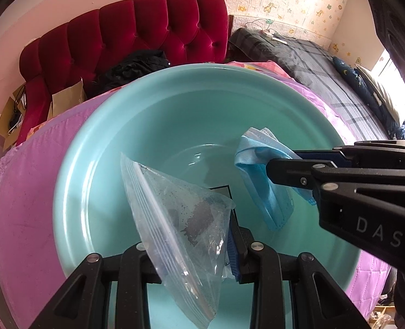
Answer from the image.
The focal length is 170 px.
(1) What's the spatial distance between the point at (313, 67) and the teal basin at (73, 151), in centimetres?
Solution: Straight line: 135.2 centimetres.
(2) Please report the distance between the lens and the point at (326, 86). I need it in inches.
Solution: I'd estimate 29.7 inches.
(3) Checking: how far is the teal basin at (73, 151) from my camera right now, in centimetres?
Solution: 10.5 centimetres.
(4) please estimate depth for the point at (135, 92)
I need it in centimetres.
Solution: Roughly 14.1 centimetres.
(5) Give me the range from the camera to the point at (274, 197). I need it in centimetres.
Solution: It's roughly 13.1 centimetres from the lens.
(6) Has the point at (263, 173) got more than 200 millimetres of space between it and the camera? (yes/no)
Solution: No.
